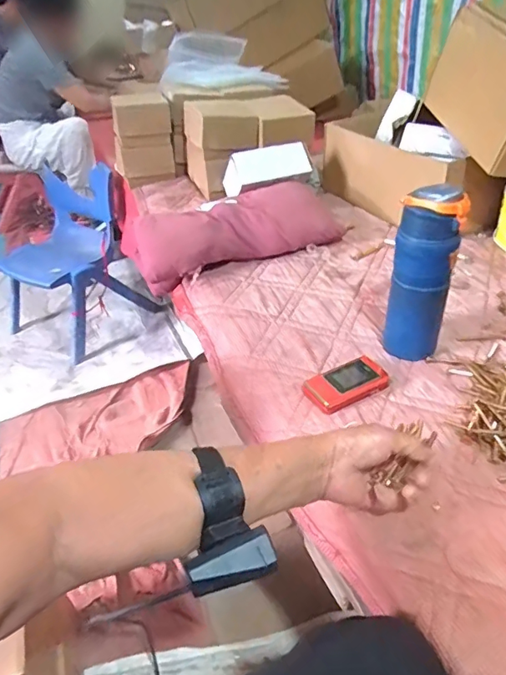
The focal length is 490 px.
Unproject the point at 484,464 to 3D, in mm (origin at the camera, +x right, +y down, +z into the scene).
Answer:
(250, 138, 531)

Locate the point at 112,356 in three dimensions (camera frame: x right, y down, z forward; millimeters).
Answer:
(-398, 53, 1390)

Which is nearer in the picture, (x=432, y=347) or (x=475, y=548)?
(x=475, y=548)

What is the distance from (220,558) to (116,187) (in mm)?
1253

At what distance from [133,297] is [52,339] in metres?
0.274

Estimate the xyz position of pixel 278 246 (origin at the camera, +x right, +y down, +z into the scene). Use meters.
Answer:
(0.048, -0.172, 0.924)

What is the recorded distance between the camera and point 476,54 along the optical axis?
0.810 m

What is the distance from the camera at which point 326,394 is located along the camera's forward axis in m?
0.615

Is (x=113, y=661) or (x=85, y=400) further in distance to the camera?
(x=85, y=400)

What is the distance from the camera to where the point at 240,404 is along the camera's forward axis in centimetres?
66.1

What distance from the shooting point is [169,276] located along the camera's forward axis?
34.51 inches

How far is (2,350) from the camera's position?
1476mm

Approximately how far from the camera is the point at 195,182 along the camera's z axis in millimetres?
1249

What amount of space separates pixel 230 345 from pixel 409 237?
0.983 feet

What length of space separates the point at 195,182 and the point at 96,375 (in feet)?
1.909

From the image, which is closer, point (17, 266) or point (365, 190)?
point (365, 190)

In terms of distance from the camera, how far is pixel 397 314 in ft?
2.148

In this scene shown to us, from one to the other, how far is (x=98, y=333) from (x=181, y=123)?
681 millimetres

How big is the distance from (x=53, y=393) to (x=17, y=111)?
125.8 centimetres

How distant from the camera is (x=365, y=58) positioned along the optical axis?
5.353 ft

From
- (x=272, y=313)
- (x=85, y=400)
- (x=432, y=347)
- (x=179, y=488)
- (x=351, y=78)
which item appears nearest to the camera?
(x=179, y=488)

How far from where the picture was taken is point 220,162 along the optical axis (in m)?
1.102

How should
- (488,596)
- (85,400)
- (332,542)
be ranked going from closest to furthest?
(488,596) → (332,542) → (85,400)
